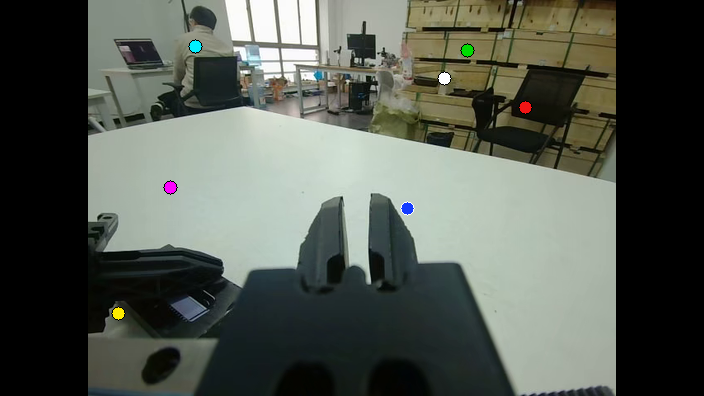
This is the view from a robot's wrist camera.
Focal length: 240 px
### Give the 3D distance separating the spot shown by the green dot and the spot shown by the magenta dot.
2.95 metres.

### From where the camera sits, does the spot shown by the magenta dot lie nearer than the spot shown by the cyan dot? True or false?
True.

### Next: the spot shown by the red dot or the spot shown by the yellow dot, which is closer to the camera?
The spot shown by the yellow dot.

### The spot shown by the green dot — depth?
2.45 metres.

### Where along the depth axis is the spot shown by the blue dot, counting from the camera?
0.34 metres.

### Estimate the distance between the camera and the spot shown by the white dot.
2.56 metres.

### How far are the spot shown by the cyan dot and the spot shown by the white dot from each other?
2.26 metres.

